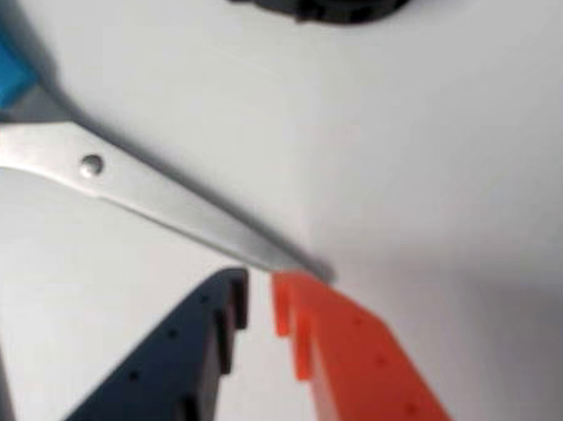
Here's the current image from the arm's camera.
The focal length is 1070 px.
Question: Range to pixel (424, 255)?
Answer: 16.7 cm.

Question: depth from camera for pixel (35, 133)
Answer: 16.9 cm.

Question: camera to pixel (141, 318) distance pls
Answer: 17.2 cm.

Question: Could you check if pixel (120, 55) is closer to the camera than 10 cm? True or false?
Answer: False.

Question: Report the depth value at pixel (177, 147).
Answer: 17.0 cm.

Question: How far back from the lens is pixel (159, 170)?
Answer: 17.0 cm.

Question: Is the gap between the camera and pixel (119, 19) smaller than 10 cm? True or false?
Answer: False.

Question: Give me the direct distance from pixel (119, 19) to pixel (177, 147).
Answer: 2.3 cm.

